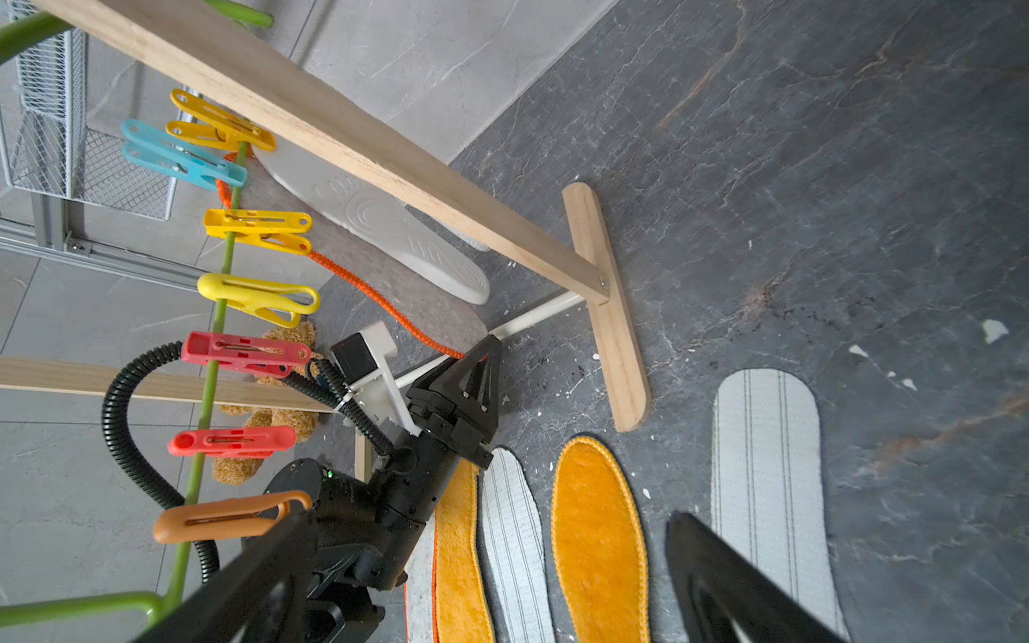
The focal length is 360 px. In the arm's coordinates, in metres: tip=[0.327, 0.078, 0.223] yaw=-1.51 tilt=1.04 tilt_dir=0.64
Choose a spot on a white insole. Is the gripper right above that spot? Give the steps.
White insole: pixel (389, 227)
Where the gripper would land: (712, 489)
Gap right in the image ≈ -0.167 m
Gap up in the image ≈ 0.182 m
Image right, in the arm's axes = (cos(yaw), sin(yaw)) = (cos(-1.51), sin(-1.51)) = (0.061, -0.998)
Image up, in the arm's axes = (-sin(yaw), cos(yaw)) = (0.998, 0.061)
Move = gap right · image right + gap up · image up = -0.167 · (0.061, -0.998) + 0.182 · (0.998, 0.061) = (0.171, 0.178) m
Goal = tip + move = (0.327, 0.078) + (0.171, 0.178) = (0.498, 0.256) m
Length of the move = √(0.171² + 0.178²) = 0.247 m
Lined up (within 0.02 m)? 0.247 ≥ 0.02, so no
